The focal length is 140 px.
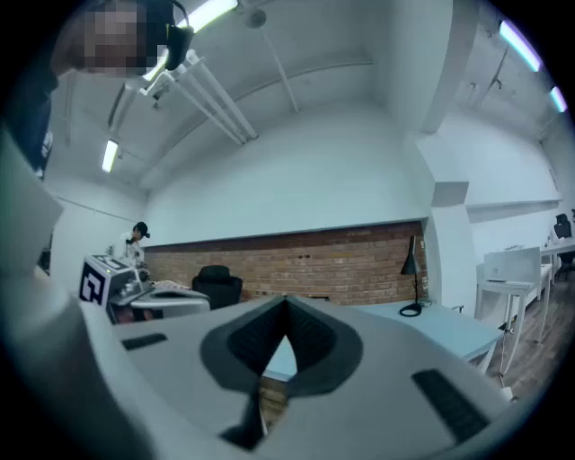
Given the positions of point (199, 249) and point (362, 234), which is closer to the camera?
point (362, 234)

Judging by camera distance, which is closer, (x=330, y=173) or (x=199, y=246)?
(x=330, y=173)

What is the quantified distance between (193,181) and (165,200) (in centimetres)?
101.0

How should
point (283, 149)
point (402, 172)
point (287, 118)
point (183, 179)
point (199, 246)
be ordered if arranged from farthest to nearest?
point (183, 179) → point (199, 246) → point (287, 118) → point (283, 149) → point (402, 172)

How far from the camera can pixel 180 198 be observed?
75.51 inches

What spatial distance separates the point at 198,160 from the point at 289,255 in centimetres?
231.0

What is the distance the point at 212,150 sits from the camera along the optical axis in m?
1.889

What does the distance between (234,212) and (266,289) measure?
87.3 cm

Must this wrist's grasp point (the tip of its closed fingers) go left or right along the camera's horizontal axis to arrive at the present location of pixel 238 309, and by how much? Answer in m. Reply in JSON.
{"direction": "left", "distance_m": 0.028}

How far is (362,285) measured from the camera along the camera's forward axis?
3.203ft

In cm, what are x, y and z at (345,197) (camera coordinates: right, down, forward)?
(47.2, -26.2, 104.5)

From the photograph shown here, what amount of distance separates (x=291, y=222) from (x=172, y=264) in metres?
2.248

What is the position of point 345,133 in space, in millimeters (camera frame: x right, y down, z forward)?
(594, -992, 1165)

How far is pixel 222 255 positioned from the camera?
150.1cm

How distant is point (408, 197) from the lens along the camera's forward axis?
34.08 inches

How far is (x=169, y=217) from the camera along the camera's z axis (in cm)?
194.2

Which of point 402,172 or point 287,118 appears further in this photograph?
point 287,118

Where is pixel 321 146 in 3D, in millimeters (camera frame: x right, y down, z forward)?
(335, -831, 1221)

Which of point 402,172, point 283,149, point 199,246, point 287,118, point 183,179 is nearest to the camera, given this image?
point 402,172

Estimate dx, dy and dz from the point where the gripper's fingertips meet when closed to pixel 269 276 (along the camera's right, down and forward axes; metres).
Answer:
(-0.177, 0.405, 1.153)

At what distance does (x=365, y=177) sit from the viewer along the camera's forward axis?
1.019 m

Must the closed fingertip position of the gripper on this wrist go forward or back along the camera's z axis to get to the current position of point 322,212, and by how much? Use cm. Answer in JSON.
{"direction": "forward", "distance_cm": 97.6}

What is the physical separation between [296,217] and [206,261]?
1.326 meters

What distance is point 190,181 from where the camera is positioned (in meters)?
1.904

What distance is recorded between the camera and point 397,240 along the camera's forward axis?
0.948 meters

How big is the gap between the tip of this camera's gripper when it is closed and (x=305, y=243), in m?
1.122

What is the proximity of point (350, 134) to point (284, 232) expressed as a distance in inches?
47.43
